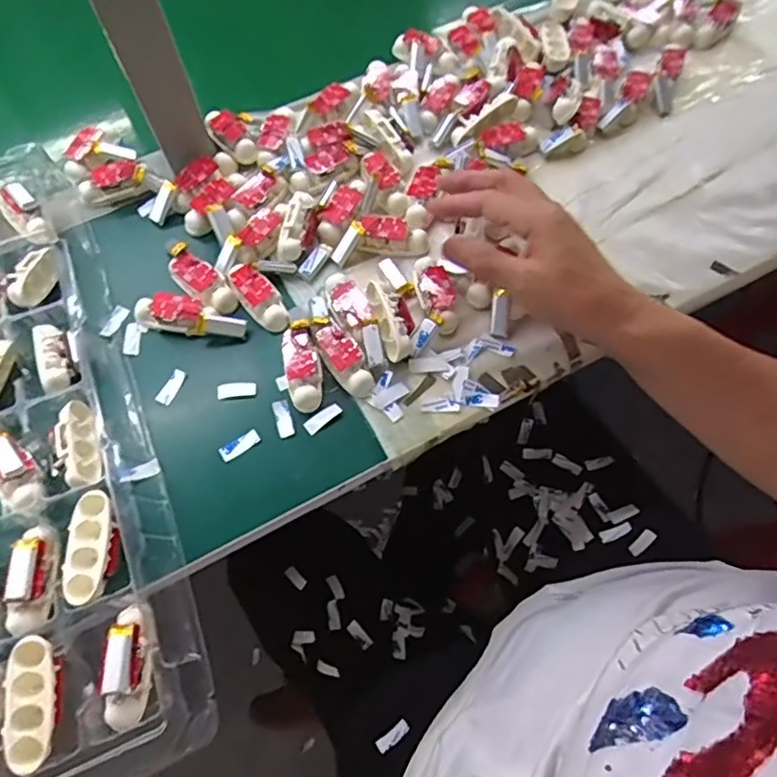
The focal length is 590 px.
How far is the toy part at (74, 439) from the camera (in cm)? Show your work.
Edge pixels: (72, 399), (82, 487)
Actual size ~ 5.8 cm
Size in pixels = sqrt((82 - 72)**2 + (487 - 399)**2) = 89 px
Distance from the camera = focal length * actual size / size in pixels = 590 * 5.8 / 89 = 38.4 cm
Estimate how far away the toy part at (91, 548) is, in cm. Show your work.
Edge pixels: (99, 489), (79, 607)
Actual size ~ 7.3 cm
Size in pixels = sqrt((99 - 79)**2 + (607 - 489)**2) = 120 px
Distance from the camera = focal length * actual size / size in pixels = 590 * 7.3 / 120 = 35.9 cm
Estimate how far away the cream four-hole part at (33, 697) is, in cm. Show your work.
Edge pixels: (34, 634), (25, 776)
Actual size ~ 7.8 cm
Size in pixels = sqrt((34 - 25)**2 + (776 - 634)**2) = 142 px
Distance from the camera = focal length * actual size / size in pixels = 590 * 7.8 / 142 = 32.4 cm
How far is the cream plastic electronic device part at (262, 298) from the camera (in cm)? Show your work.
Edge pixels: (233, 266), (286, 329)
Actual size ~ 6.1 cm
Size in pixels = sqrt((286 - 233)**2 + (329 - 266)**2) = 82 px
Distance from the camera = focal length * actual size / size in pixels = 590 * 6.1 / 82 = 43.9 cm
